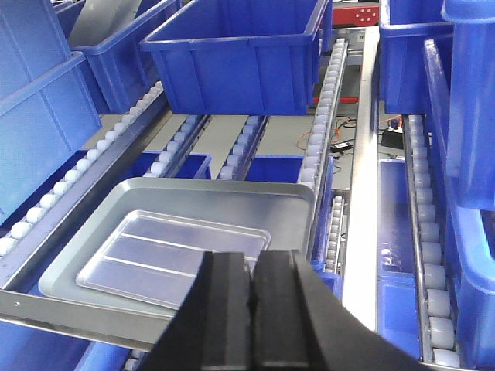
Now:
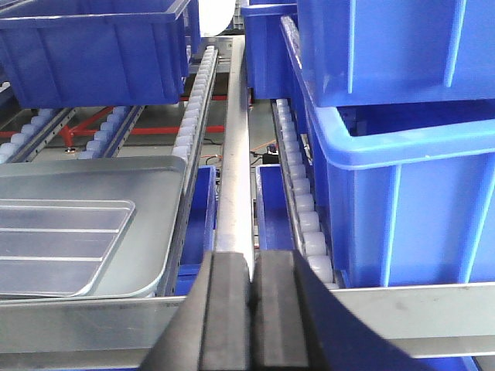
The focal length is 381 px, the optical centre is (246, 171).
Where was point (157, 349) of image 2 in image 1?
on the gripper
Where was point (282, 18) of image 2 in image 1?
[426, 41]
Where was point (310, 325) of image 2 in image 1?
on the gripper
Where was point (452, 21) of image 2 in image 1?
out of view
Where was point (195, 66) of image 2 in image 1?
[324, 60]
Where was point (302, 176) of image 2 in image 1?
[430, 218]
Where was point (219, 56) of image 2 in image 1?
[349, 48]
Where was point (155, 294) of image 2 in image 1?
hidden
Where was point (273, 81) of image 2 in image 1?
[408, 98]
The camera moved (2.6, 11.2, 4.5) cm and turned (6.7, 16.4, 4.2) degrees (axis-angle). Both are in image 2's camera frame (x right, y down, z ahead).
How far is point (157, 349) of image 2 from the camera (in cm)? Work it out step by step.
In image 1: it moves with the camera, so can't triangulate
Depth: about 7.1 cm
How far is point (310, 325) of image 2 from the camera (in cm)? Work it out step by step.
In image 1: it moves with the camera, so can't triangulate
Depth: about 7.5 cm
